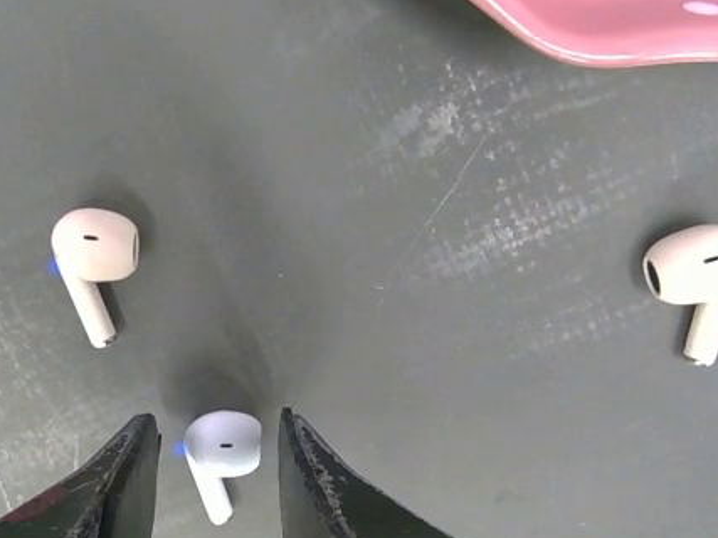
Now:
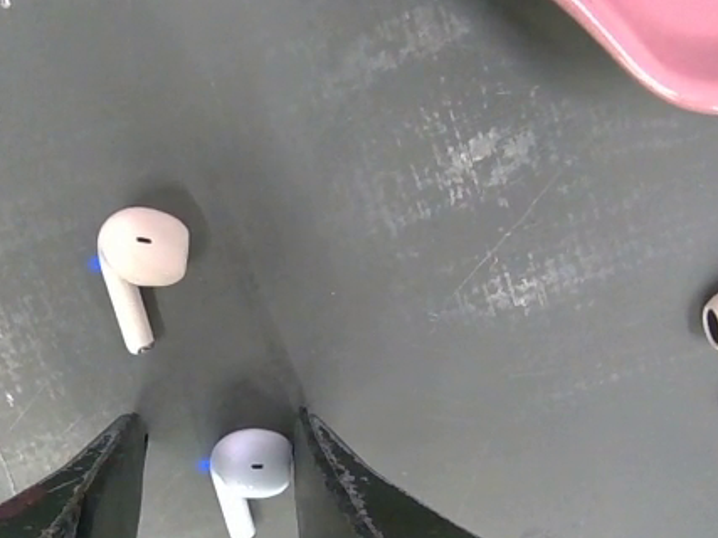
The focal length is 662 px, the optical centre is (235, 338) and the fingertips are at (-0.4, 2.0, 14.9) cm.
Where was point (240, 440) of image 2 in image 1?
[210, 422]
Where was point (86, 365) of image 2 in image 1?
[57, 363]
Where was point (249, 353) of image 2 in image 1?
[209, 338]
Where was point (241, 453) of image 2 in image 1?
[211, 433]
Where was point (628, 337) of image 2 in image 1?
[573, 294]
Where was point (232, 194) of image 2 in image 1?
[175, 187]
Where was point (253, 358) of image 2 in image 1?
[213, 343]
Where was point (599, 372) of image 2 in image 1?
[549, 332]
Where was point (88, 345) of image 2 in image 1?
[57, 343]
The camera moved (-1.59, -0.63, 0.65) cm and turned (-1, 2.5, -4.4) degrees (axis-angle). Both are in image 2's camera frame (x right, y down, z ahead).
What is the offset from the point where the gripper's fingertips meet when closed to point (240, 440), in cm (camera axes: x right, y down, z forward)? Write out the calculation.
Same point in image 1: (210, 422)
Lens distortion: small
With the camera's turn undone = (210, 422) rotated by (1, -2.5, 4.4) degrees = (175, 407)
Disparity in x = 175 - 240 = -65 px
Pixels from centre = 175 - 235 = -60 px
Depth = (focal length * move right - pixels from centre * move ahead) / disparity = (662 * (-1.59) - (-60) * 0.65) / (-65) = (-1052.58 - (-39)) / (-65) = -1013.58 / (-65) = 15.6 cm
Right of the camera = (x - centre x) * depth / focal length = (240 - 235) * 15.6 / 662 = 0.1 cm
Down from the camera = (y - centre y) * depth / focal length = (440 - 338) * 15.6 / 662 = 2.4 cm
Offset = (right, down, depth) - fingertips = (0.1, 2.4, 15.6) - (-0.4, 2.0, 14.9) = (0.5, 0.4, 0.7) cm
If I closed now, would that point be between the fingertips? yes
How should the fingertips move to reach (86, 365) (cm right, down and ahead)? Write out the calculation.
Same point in image 1: (57, 363)
Lens distortion: small
With the camera's turn undone = (57, 363) rotated by (1, -2.5, 4.4) degrees = (25, 337)
Disparity in x = 25 - 86 = -61 px
Pixels from centre = 25 - 235 = -210 px
Depth = (focal length * move right - pixels from centre * move ahead) / disparity = (662 * (-1.59) - (-210) * 0.65) / (-61) = (-1052.58 - (-136.5)) / (-61) = -916.08 / (-61) = 15.0 cm
Right of the camera = (x - centre x) * depth / focal length = (86 - 235) * 15.0 / 662 = -3.4 cm
Down from the camera = (y - centre y) * depth / focal length = (365 - 338) * 15.0 / 662 = 0.6 cm
Offset = (right, down, depth) - fingertips = (-3.4, 0.6, 15.0) - (-0.4, 2.0, 14.9) = (-3.0, -1.4, 0.1) cm
If I closed now, would that point be between the fingertips? maybe
